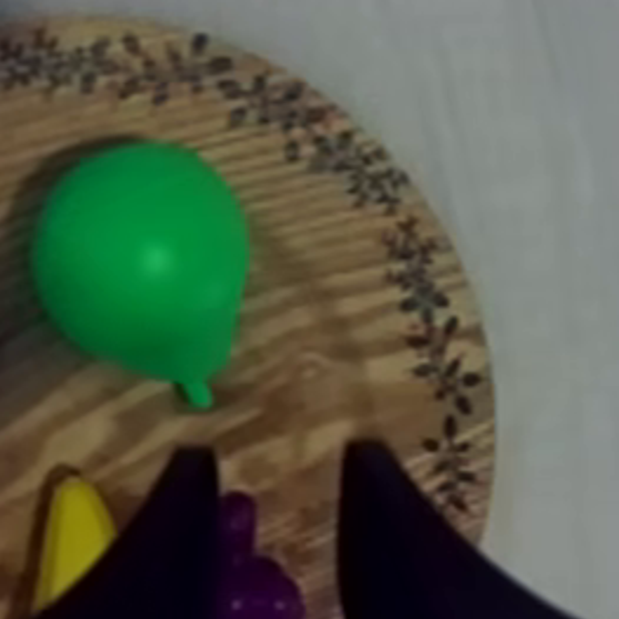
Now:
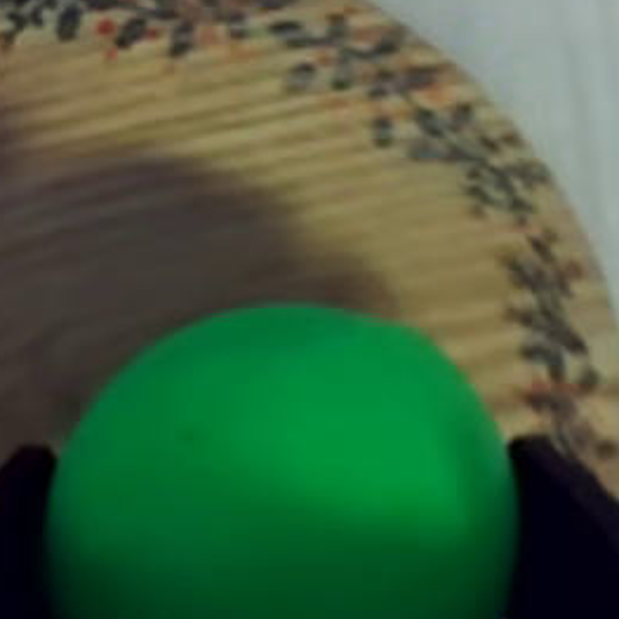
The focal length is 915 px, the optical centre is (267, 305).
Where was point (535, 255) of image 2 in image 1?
[402, 234]
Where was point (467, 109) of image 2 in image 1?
[348, 135]
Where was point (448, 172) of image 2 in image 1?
[337, 178]
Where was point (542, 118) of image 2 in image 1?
[403, 141]
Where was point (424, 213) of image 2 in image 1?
[324, 206]
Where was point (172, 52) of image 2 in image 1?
[154, 101]
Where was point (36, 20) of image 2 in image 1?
[67, 79]
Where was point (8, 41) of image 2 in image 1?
[48, 93]
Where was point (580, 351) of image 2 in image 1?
[442, 304]
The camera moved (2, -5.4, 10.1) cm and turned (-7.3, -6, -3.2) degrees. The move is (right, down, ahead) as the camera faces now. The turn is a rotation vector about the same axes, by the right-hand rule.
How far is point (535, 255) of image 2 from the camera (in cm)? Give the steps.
Match in image 1: (402, 234)
Lens distortion: too large to triangulate
Depth ≈ 23.9 cm
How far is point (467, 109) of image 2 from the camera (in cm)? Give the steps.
Match in image 1: (348, 135)
Lens distortion: too large to triangulate
Depth ≈ 22.4 cm
